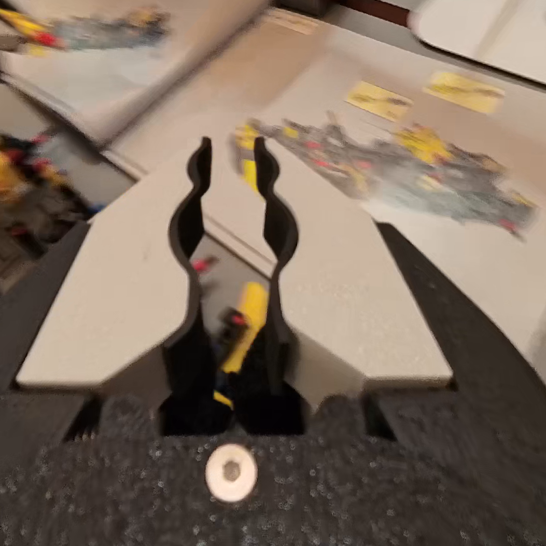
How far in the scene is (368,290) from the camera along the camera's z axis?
8.2 centimetres

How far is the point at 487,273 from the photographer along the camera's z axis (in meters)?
0.212

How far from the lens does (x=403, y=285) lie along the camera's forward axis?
84 mm

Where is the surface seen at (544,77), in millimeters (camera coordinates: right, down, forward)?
(168, -125, 254)

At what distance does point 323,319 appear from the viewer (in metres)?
0.077

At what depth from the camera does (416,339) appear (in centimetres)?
7.5

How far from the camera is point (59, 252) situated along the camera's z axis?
0.084m

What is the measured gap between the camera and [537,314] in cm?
20.3

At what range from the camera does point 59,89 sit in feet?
0.956

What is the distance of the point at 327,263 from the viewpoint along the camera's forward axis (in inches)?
3.42
